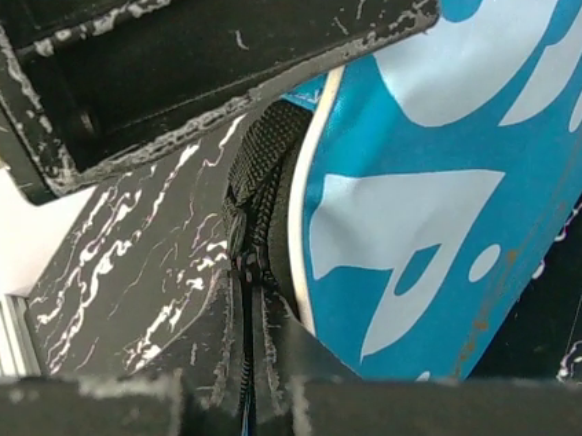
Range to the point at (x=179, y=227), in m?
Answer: 0.515 metres
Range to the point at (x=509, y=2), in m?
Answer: 0.150 metres
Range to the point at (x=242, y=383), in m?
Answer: 0.081 metres
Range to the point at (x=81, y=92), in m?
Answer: 0.095 metres
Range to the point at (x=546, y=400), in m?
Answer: 0.034 metres
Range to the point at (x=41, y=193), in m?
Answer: 0.089 metres
